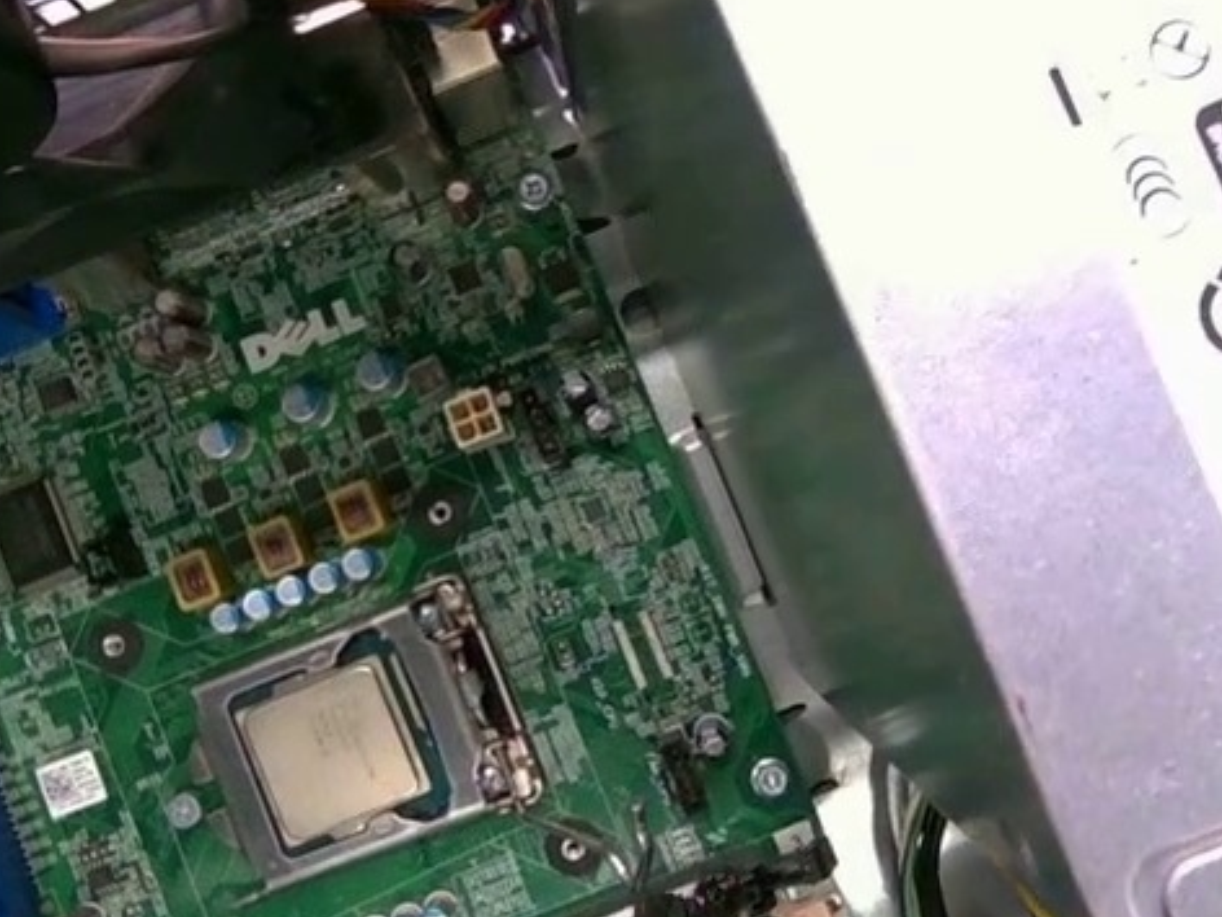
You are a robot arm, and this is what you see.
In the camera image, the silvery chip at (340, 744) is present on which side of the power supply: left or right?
left
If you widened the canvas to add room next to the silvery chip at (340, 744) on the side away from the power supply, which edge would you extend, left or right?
left
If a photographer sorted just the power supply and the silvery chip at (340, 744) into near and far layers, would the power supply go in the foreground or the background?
the foreground
